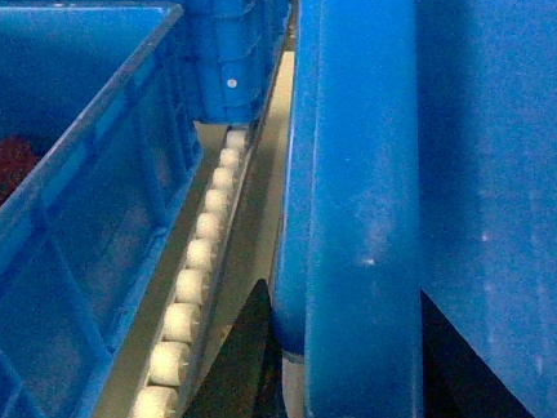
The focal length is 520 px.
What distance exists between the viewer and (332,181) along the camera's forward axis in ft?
0.239

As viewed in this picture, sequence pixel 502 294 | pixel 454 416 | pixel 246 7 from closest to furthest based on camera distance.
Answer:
pixel 454 416
pixel 502 294
pixel 246 7

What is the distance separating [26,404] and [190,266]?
0.197 meters

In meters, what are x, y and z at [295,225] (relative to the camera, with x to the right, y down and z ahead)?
(0.003, 0.002, 0.079)

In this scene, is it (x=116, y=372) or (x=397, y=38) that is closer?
(x=397, y=38)

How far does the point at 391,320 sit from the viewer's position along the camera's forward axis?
67mm

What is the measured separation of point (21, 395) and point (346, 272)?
10.15 inches

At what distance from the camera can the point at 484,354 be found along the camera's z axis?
21.4 cm

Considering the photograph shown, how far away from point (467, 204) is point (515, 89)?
0.065 meters

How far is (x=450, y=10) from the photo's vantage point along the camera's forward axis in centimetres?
25.8

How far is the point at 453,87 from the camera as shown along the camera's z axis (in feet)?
0.818

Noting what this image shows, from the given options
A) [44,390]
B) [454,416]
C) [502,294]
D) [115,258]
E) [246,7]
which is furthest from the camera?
[246,7]

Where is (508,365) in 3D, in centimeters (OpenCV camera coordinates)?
(9.4, 6.4, 21.2)

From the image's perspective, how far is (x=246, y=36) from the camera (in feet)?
1.760

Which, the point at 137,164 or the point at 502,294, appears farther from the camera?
the point at 137,164

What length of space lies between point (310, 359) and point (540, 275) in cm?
18.9

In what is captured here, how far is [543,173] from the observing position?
235 millimetres

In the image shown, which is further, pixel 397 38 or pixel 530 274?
pixel 530 274

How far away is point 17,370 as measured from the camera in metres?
0.264

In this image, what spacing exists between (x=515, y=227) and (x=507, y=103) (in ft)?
0.202

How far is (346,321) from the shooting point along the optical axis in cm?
6.8

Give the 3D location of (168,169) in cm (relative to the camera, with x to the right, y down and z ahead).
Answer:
(-9.9, -3.6, 46.9)

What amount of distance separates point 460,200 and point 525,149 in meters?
0.041
